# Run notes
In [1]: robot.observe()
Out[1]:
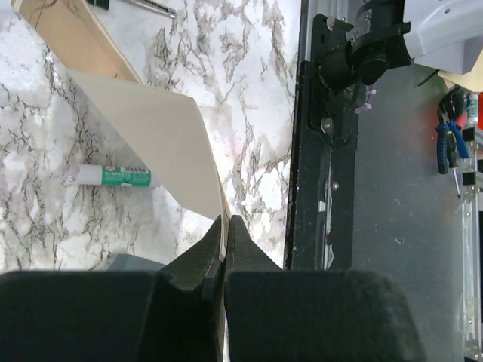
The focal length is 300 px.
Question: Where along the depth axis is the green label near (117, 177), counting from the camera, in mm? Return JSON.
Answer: {"answer_mm": 296}

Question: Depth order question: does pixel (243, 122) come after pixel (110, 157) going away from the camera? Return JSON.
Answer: {"answer": true}

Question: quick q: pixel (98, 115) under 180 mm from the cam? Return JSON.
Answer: {"answer": false}

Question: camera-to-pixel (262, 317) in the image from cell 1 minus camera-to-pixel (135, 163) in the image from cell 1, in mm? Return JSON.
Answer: {"answer_mm": -294}

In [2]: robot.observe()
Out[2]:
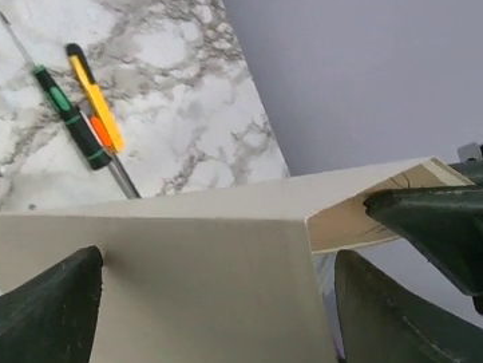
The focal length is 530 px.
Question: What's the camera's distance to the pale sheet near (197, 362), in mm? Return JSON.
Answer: {"answer_mm": 144}

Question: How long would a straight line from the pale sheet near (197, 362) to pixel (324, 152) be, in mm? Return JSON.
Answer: {"answer_mm": 625}

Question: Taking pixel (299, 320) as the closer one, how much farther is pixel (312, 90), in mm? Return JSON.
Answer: {"answer_mm": 599}

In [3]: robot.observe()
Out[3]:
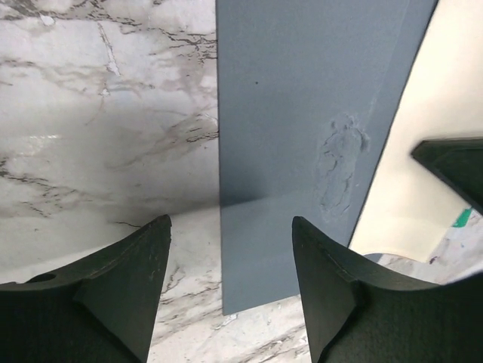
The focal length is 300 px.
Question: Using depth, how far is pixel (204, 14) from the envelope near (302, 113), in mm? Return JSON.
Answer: {"answer_mm": 65}

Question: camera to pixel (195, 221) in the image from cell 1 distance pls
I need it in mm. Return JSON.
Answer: {"answer_mm": 355}

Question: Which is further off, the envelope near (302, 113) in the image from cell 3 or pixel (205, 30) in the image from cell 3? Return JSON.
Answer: {"answer": "envelope near (302, 113) in the image from cell 3"}

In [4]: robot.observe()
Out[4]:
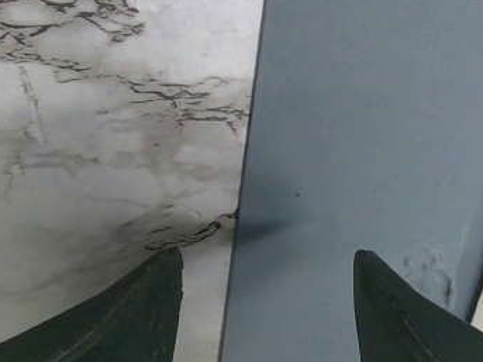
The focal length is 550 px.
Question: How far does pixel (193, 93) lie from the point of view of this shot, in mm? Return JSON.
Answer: {"answer_mm": 142}

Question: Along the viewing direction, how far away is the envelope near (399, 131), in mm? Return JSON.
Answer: {"answer_mm": 170}

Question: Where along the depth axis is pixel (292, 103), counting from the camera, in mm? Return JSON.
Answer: {"answer_mm": 153}

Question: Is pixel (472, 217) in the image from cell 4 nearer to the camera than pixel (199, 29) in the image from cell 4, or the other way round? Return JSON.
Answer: {"answer": "pixel (199, 29) in the image from cell 4"}

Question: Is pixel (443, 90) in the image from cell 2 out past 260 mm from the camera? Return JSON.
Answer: {"answer": true}

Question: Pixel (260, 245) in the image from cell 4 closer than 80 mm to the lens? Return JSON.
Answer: {"answer": false}

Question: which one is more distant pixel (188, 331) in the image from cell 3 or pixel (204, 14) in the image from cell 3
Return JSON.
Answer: {"answer": "pixel (188, 331) in the image from cell 3"}

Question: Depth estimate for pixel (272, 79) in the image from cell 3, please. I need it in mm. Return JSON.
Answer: {"answer_mm": 135}

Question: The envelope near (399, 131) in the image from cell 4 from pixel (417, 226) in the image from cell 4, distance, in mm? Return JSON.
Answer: {"answer_mm": 37}

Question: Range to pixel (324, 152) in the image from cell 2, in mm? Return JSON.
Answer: {"answer_mm": 748}

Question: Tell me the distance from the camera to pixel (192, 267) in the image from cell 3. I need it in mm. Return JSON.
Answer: {"answer_mm": 175}

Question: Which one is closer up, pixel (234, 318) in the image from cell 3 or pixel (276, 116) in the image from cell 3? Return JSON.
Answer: {"answer": "pixel (276, 116) in the image from cell 3"}

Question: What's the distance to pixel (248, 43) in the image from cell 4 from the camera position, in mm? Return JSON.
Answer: {"answer_mm": 144}

